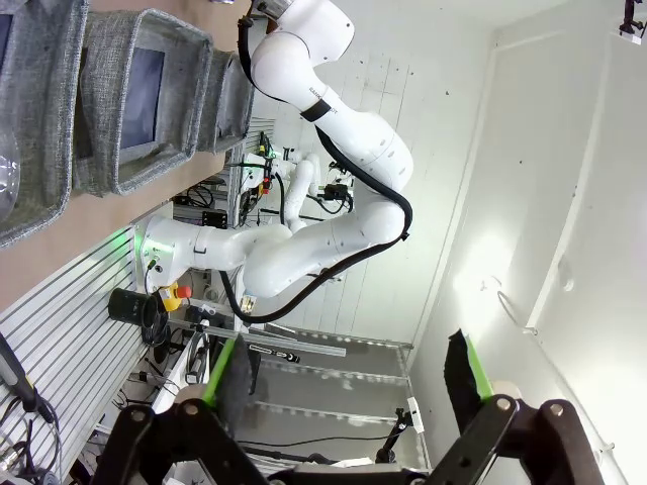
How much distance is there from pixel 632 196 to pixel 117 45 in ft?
6.53

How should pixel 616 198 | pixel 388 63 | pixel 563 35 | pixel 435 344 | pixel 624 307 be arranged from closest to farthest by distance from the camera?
pixel 624 307 → pixel 616 198 → pixel 563 35 → pixel 388 63 → pixel 435 344

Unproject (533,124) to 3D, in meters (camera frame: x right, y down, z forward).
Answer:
(1.539, -0.920, 2.341)

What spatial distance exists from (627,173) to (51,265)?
84.07 inches

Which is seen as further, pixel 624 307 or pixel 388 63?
pixel 388 63

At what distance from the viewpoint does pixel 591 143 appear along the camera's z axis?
5.390ft

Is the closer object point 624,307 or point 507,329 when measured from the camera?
point 624,307

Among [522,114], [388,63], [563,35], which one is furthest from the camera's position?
[388,63]

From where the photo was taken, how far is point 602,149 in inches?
61.91

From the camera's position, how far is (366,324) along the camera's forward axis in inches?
167.42

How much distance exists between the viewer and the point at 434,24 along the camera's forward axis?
300.3 centimetres

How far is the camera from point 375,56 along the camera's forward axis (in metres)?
3.16

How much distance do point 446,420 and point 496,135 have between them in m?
2.65

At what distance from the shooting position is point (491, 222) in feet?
9.60

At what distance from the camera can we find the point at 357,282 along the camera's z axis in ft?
13.22

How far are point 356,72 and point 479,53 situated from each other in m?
1.27

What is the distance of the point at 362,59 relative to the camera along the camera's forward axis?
3177 millimetres

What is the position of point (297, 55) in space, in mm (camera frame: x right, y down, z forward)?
(-48, -307, 529)

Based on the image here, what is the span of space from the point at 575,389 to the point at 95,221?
6.944 feet

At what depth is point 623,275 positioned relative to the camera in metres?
1.35

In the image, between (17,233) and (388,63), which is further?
(388,63)

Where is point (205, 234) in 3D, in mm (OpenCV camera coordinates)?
(-316, -33, 915)

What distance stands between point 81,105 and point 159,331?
0.85 m
